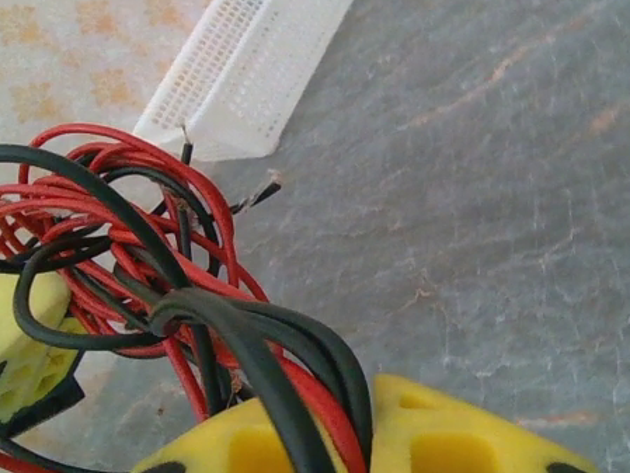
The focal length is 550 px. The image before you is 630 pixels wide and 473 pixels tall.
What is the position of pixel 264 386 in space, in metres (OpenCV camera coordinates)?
(-0.006, 0.017, 0.066)

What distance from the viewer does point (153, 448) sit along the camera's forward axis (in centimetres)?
51.3

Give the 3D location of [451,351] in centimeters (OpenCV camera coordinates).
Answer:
(7.8, 6.5, 31.2)

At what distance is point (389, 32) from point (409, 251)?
0.291m

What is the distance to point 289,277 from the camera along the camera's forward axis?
1.568ft

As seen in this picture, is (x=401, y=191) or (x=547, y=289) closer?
(x=547, y=289)

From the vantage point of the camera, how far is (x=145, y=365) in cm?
61.0

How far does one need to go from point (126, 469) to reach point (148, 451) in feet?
0.107

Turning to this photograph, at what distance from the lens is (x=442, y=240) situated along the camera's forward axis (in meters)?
0.358

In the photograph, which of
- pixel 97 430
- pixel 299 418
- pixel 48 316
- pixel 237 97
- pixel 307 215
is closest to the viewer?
pixel 299 418

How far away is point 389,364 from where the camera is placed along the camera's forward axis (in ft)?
1.129

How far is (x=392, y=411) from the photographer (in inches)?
3.06

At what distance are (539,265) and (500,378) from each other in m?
0.064

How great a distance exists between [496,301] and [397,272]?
8.7 centimetres

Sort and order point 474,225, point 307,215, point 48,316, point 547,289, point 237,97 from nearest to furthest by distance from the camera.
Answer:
1. point 48,316
2. point 547,289
3. point 474,225
4. point 307,215
5. point 237,97

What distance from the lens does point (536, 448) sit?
67mm

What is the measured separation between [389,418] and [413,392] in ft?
0.033

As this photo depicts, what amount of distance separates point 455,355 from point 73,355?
0.192m

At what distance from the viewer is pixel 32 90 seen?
697mm

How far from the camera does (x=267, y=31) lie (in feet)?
1.873

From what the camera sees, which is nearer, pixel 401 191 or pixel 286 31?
pixel 401 191

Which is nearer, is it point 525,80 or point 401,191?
point 525,80

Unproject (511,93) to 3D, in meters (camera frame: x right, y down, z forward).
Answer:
(0.140, -0.102, 0.373)
